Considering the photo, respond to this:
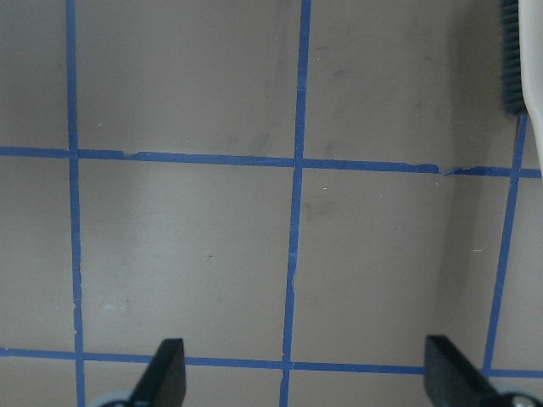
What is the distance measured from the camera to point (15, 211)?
43.7 centimetres

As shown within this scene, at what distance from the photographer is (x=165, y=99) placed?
0.417 metres

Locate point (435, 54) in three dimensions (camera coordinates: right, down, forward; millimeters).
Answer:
(166, -153, 409)

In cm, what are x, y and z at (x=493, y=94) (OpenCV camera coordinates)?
(23.0, -11.3, 41.5)

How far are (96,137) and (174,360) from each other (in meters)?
0.356

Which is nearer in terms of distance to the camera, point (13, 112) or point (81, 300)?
point (13, 112)

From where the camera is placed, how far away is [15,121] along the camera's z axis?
42.1 centimetres

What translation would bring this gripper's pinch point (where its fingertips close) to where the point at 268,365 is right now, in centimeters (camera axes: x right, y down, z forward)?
(-2.0, 13.6, 30.7)

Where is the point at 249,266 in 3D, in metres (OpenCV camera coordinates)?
(-0.030, 0.075, 0.447)

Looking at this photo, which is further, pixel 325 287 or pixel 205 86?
pixel 325 287

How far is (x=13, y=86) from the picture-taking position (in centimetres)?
41.5

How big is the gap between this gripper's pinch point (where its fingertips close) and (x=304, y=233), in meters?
0.282

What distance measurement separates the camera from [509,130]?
1.380ft

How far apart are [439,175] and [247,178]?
21.1 cm

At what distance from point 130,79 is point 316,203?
240mm

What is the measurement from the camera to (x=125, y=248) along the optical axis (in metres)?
0.444

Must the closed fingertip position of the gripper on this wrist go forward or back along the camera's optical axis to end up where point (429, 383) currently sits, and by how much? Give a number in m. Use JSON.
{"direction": "back", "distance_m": 0.018}

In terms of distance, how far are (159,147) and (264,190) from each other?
12.3cm

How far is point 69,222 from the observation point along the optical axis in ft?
1.441

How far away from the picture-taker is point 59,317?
0.457 metres

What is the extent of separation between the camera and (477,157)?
42.6 cm

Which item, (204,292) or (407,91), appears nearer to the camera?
(407,91)

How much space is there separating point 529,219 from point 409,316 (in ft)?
0.568

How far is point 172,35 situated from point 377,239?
310 millimetres

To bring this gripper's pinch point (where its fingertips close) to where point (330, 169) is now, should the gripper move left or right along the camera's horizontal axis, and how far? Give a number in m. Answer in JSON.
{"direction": "right", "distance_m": 0.048}
